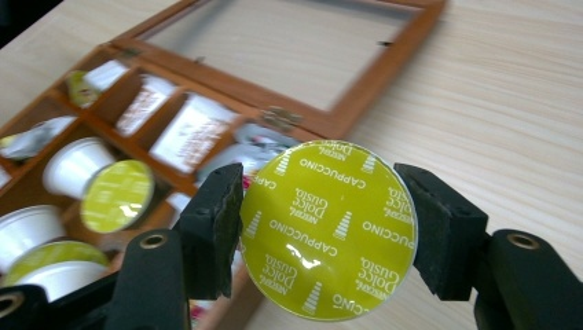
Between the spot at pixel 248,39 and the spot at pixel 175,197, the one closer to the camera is the spot at pixel 175,197.
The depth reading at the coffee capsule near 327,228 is 8.1 centimeters.
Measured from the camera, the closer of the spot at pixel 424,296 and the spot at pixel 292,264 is the spot at pixel 292,264.
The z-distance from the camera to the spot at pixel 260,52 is 30.3 centimeters.
